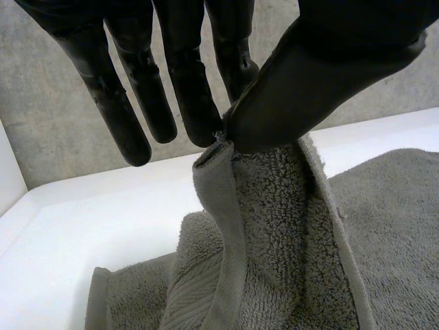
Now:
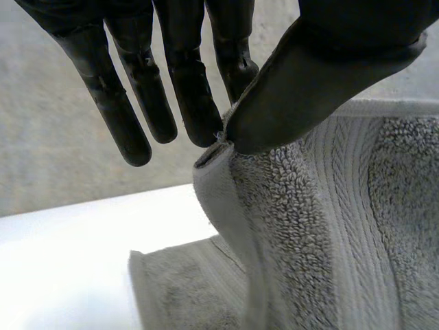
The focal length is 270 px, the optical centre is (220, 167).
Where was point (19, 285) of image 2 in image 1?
[72, 237]
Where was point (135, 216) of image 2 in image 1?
[167, 180]
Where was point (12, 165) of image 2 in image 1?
[60, 135]
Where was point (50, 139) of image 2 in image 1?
[90, 110]
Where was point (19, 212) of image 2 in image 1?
[70, 177]
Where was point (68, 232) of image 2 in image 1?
[110, 194]
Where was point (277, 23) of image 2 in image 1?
out of view
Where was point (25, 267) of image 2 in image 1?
[76, 223]
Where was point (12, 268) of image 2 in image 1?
[67, 223]
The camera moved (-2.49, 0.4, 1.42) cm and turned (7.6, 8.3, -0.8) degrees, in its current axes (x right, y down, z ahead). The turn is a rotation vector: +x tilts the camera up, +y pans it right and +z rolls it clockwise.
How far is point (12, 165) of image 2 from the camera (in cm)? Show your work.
Same point in image 1: (60, 135)
Lens distortion: small
With the camera's turn undone = (60, 135) rotated by (-7.6, -8.3, 0.8) degrees = (4, 167)
Shift in x = 4 − 12 = -8 px, too small to triangulate
Estimated depth ≈ 52.0 cm
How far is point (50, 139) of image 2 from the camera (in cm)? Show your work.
Same point in image 1: (90, 110)
Lens distortion: small
With the camera's turn undone = (90, 110) rotated by (-7.6, -8.3, 0.8) degrees = (42, 141)
Shift in x = 42 − 50 = -8 px, too small to triangulate
Estimated depth ≈ 54.0 cm
